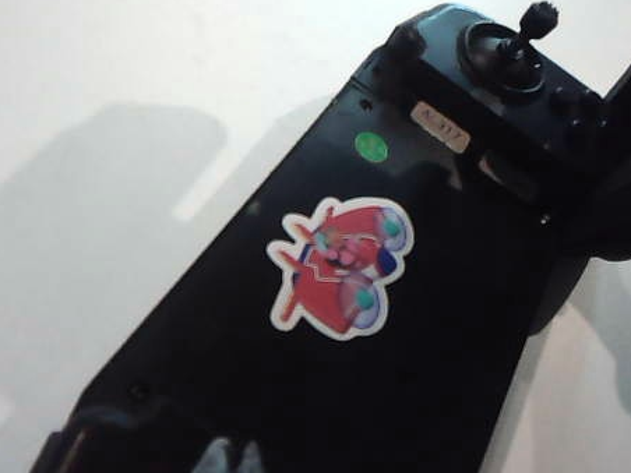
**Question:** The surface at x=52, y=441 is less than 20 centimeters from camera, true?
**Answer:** Yes.

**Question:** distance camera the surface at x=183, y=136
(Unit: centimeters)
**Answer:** 19.3

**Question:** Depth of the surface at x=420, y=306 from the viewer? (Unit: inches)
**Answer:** 6.2

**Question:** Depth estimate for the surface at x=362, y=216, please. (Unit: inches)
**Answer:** 6.5

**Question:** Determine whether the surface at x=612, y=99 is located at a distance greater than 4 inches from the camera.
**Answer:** Yes.

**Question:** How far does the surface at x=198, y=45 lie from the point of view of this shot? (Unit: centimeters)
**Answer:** 21.2

